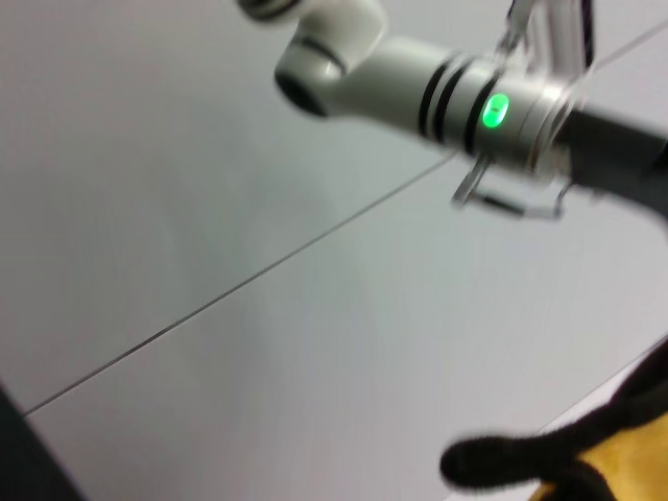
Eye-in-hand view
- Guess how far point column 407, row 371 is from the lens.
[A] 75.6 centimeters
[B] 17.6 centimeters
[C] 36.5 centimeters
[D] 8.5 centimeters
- [A] 75.6 centimeters
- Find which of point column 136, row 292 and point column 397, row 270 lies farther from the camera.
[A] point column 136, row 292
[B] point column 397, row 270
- [B] point column 397, row 270
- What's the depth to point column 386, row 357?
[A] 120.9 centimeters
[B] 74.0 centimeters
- [B] 74.0 centimeters
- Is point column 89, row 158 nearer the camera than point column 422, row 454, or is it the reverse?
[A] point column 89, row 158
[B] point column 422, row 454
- [A] point column 89, row 158
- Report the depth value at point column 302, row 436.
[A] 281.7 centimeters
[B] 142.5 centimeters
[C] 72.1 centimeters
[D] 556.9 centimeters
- [C] 72.1 centimeters
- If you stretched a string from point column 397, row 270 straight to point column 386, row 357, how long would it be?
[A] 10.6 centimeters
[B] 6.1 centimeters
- [A] 10.6 centimeters
